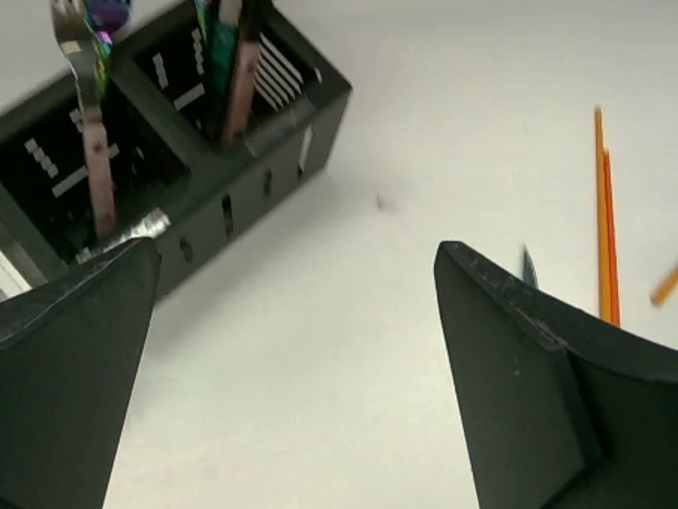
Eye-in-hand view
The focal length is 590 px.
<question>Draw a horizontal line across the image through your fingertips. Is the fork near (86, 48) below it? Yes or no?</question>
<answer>no</answer>
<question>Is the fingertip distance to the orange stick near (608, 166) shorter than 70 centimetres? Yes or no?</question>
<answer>yes</answer>
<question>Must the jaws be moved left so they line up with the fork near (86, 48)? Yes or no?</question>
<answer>yes</answer>
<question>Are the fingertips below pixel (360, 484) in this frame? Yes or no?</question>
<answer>no</answer>
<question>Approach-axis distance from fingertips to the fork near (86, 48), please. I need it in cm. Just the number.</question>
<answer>15.7</answer>
